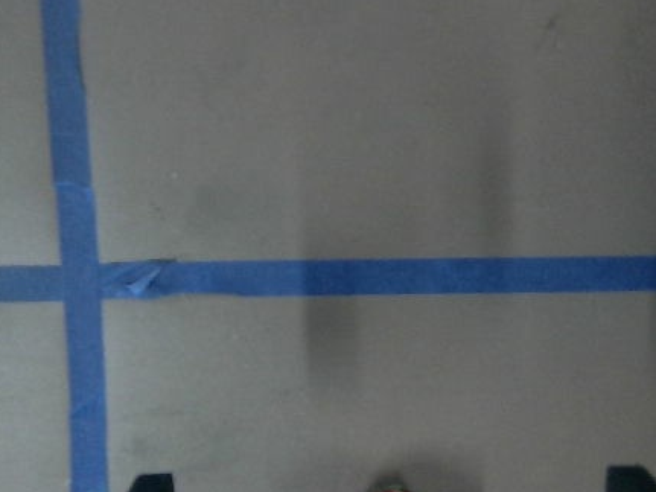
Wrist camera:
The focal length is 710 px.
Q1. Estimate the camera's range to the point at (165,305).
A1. Approx. 0.189 meters.

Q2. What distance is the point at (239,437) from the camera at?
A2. Approx. 0.197 meters.

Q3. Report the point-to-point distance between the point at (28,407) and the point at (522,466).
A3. Approx. 0.138 meters.

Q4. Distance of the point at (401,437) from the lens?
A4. Approx. 0.198 meters.

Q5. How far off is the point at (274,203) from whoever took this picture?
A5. Approx. 0.184 meters.

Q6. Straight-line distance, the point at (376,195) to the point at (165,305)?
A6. Approx. 0.063 meters.

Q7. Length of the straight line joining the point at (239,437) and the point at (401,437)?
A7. Approx. 0.045 meters.

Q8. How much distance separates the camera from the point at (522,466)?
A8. Approx. 0.200 meters.

